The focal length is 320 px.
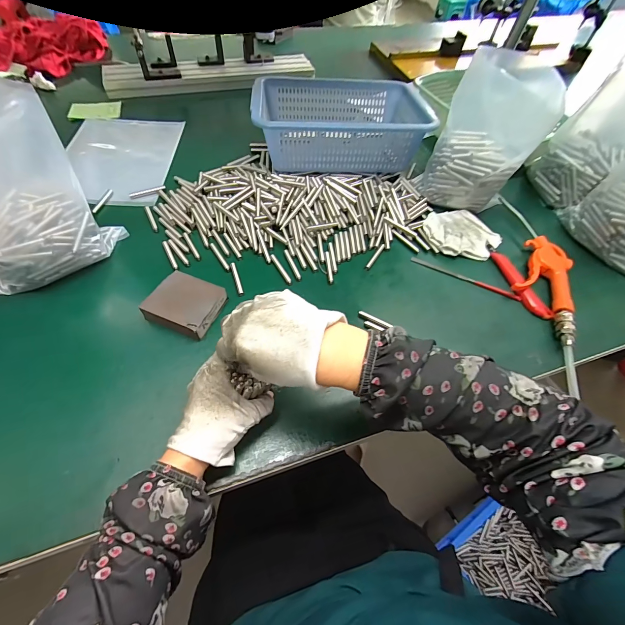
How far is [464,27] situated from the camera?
0.966m

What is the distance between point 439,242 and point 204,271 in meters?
0.356

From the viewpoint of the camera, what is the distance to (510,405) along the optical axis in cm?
22.5

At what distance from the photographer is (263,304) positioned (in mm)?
274

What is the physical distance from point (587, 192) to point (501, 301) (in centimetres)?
27.8

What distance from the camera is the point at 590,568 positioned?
0.179 metres

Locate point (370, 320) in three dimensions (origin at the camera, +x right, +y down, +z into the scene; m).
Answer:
(0.076, 0.010, 0.421)

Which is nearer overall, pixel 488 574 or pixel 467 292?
pixel 467 292

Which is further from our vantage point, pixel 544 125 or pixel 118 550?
pixel 544 125

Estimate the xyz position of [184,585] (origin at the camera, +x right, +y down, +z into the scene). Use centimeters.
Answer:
(-18.1, 38.5, 45.5)

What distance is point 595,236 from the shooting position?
50.5cm

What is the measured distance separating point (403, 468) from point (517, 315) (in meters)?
0.639

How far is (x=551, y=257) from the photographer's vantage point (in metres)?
0.489

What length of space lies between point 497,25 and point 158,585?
1.379 meters

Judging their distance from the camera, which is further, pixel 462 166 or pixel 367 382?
pixel 462 166

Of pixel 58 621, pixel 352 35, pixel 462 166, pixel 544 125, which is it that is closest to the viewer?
pixel 58 621

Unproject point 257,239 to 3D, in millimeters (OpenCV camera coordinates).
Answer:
(-82, -110, 484)

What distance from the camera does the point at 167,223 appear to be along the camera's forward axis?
19.84 inches

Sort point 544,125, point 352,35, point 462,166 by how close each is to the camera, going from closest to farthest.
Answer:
point 544,125 → point 462,166 → point 352,35

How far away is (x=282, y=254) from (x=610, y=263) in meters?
0.517

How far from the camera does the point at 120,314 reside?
0.442m

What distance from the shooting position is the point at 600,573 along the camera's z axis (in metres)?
0.174

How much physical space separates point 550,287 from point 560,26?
3.674 feet
